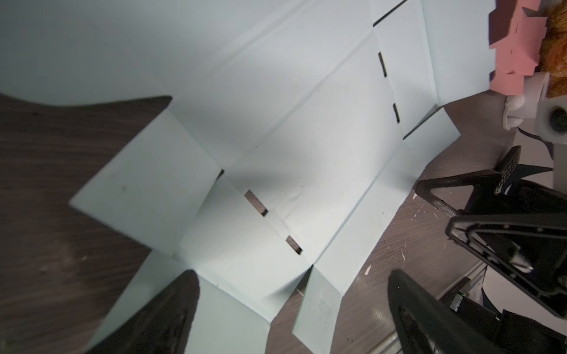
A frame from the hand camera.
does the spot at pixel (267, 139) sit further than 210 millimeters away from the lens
No.
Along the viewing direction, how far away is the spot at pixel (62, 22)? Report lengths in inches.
3 inches.
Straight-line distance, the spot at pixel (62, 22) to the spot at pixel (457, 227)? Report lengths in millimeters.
241 millimeters.
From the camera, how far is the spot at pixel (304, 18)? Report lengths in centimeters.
11 centimeters.
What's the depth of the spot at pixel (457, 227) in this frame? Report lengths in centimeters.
15 centimeters.
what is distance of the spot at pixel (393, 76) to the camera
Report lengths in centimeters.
17 centimeters.
